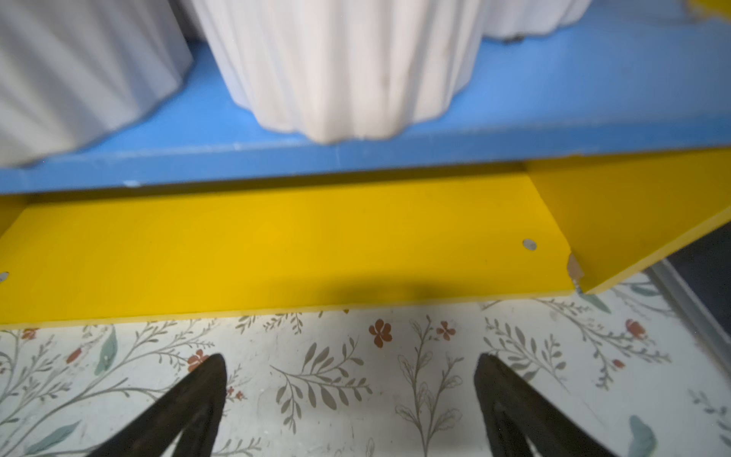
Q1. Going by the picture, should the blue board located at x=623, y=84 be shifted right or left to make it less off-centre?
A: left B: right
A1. A

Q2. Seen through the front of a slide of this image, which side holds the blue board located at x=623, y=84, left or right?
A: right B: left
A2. A

